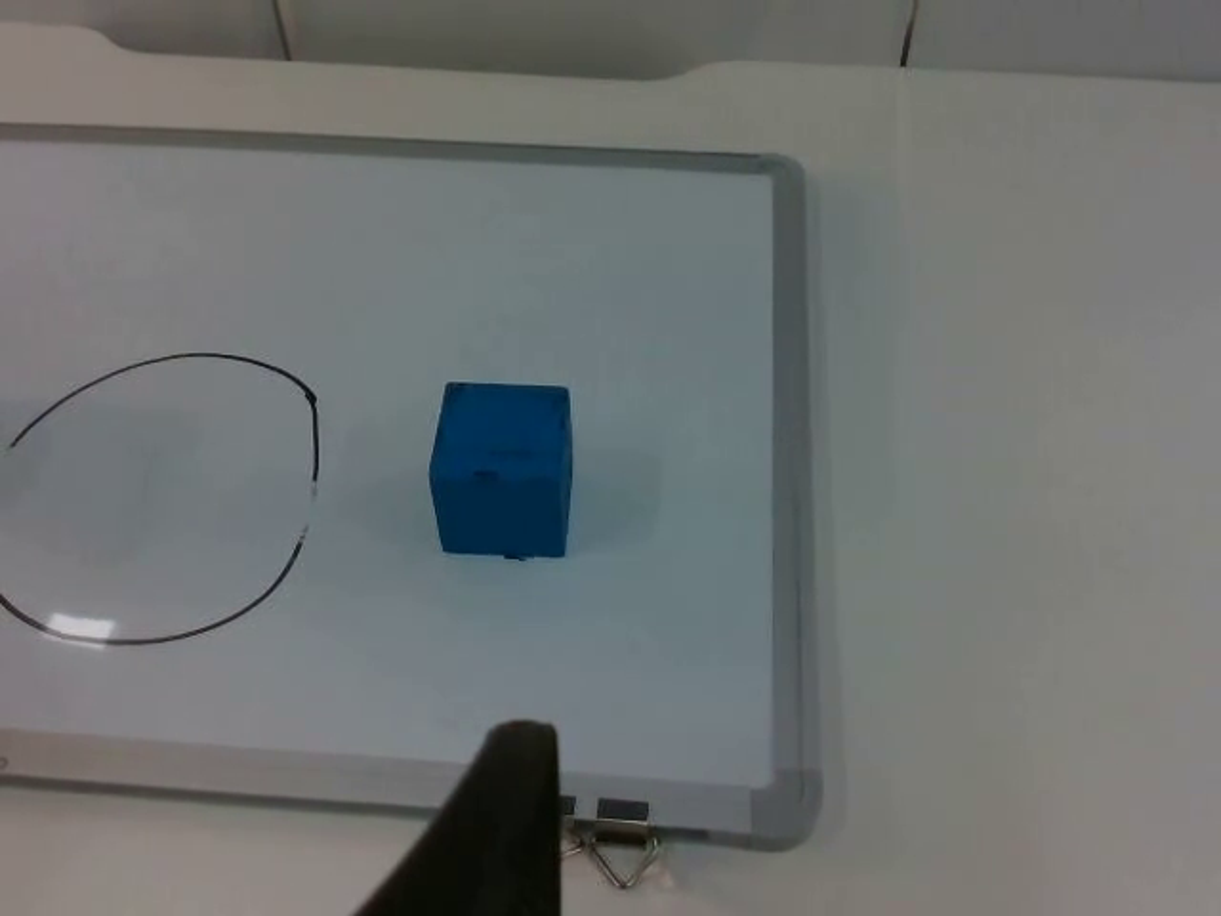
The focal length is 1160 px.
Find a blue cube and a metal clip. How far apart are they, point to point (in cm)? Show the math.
Blue cube: pixel (502, 470), depth ≈ 42.6 cm
Metal clip: pixel (619, 838), depth ≈ 39.7 cm
Offset across the image ≈ 13.3 cm
Depth offset = 42.6 − 39.7 = 2.9 cm
Total distance = √(offset across the image² + depth offset²) = √(13.3² + 2.9²) = 13.6 cm
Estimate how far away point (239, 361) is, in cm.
54.2
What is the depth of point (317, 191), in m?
0.626
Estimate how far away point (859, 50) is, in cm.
72.2
